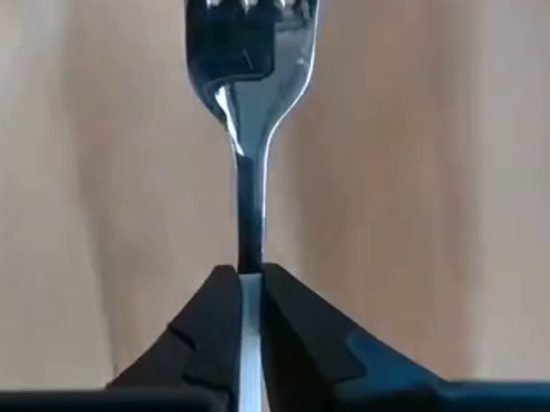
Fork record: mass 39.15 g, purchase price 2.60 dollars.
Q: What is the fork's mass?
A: 39.15 g
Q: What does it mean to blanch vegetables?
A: Boil briefly, then chill in ice water
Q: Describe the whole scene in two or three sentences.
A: A shiny metal fork is seen against a light brown surface that looks like wood. Black gripper fingers meet around its handle near the bottom of the view. The tips of the fork are cut off at the top.
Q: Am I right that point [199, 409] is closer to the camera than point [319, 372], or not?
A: yes
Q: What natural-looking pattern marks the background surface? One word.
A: Grain
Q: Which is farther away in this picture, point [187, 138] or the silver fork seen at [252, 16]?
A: point [187, 138]
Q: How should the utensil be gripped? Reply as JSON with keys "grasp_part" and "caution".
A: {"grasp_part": "handle", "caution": "keep the tines pointed away from people"}
